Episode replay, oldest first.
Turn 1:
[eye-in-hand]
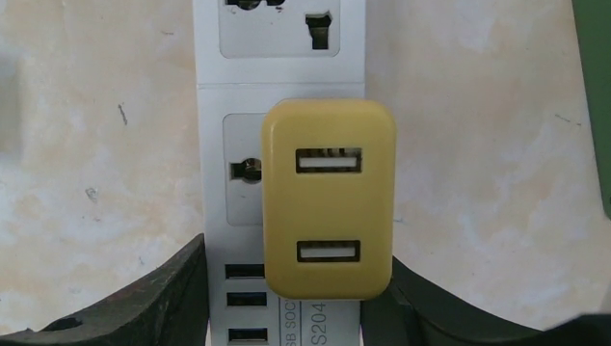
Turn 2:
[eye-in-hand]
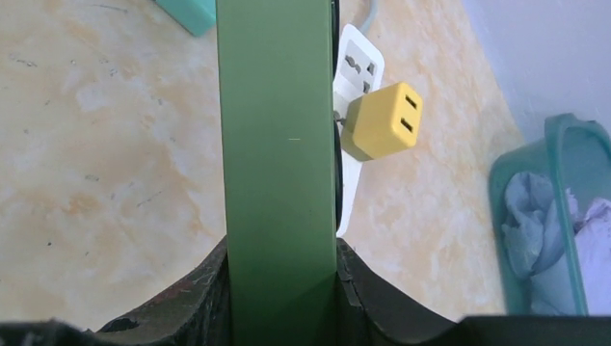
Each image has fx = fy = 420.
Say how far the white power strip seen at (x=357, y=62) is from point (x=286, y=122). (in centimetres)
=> 22.3 cm
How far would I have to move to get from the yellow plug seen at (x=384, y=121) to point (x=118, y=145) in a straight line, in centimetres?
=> 15.2 cm
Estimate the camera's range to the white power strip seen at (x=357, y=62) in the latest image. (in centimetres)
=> 31.2 cm
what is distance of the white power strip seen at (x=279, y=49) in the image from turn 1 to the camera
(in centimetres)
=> 11.9 cm
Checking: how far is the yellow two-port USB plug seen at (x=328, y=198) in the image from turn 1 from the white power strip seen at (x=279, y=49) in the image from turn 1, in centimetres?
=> 5.4 cm
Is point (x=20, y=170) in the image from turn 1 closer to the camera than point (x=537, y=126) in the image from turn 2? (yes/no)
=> Yes
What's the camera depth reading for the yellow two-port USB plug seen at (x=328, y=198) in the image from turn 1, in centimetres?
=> 8.5 cm
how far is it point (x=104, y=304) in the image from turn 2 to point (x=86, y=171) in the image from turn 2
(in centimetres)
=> 6.6 cm
